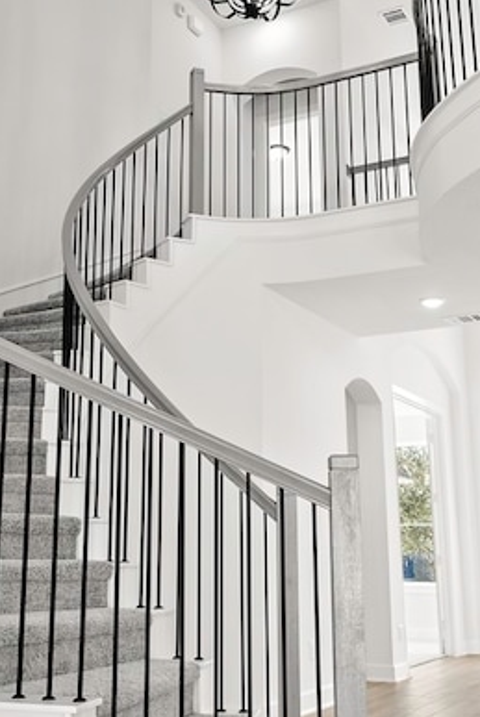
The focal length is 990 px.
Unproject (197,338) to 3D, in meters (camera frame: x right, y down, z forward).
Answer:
(-0.30, -0.16, 7.01)

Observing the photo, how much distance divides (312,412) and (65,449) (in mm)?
2904

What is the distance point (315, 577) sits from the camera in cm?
338

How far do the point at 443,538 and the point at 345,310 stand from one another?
3.86 metres

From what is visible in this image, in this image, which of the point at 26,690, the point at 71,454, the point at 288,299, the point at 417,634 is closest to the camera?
the point at 26,690

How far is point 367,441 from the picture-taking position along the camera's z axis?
9.08 metres

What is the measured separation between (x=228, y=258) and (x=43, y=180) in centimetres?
191

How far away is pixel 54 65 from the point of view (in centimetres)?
819

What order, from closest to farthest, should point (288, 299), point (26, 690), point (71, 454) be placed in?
1. point (26, 690)
2. point (71, 454)
3. point (288, 299)

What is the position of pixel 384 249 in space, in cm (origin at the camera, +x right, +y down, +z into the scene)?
(100, -77, 683)

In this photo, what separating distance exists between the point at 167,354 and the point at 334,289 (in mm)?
1349

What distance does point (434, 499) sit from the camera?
10.8 m

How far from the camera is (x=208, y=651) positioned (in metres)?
6.25

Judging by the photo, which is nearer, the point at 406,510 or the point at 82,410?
the point at 82,410

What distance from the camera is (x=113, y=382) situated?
19.7 ft

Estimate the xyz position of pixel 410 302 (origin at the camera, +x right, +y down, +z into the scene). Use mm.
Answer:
(1297, -445, 7614)

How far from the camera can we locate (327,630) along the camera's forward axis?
25.1 feet

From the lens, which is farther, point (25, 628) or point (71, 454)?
point (71, 454)

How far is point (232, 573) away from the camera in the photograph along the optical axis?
6516 millimetres

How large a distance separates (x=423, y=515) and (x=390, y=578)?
3.29 metres

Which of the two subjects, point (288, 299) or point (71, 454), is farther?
point (288, 299)

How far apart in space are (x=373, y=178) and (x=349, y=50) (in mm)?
1375

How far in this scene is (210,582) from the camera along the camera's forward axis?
6404 mm
